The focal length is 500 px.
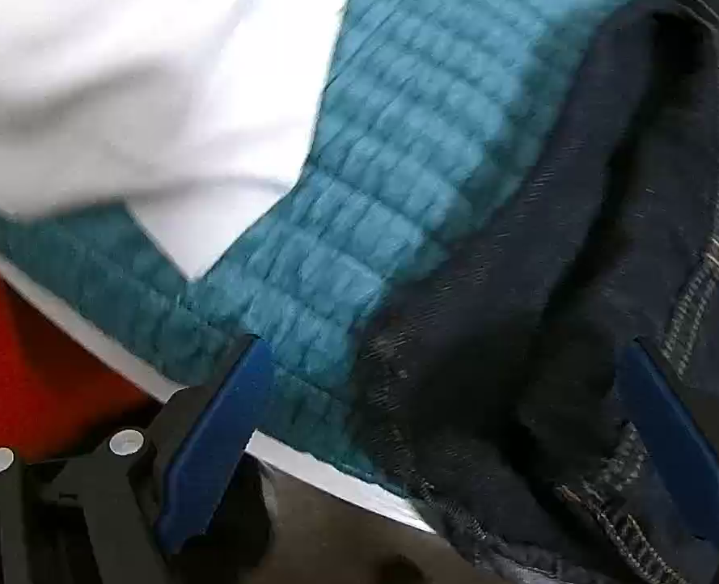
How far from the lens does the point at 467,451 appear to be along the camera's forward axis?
0.118 m

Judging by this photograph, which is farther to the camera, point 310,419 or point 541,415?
point 310,419

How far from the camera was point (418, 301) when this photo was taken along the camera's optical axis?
0.128m

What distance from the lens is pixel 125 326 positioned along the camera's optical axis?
134 millimetres

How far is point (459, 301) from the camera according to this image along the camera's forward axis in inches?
5.00

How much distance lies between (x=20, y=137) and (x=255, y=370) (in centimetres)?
9.5

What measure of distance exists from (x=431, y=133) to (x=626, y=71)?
0.248 feet

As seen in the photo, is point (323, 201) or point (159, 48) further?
point (323, 201)

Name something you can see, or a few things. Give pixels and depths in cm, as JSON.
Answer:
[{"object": "bed", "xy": [446, 76], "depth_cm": 15.7}]

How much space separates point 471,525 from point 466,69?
0.477ft

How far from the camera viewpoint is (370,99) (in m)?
0.151

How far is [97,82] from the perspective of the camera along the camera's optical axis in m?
0.113

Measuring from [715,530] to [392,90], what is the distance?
150 millimetres

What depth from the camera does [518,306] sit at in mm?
128

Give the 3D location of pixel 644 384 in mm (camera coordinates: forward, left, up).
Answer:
(88, -56, -21)

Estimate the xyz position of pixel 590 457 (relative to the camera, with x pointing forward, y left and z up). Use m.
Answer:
(0.106, -0.053, -0.042)

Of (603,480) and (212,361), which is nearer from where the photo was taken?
(603,480)

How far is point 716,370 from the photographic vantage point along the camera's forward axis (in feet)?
0.395
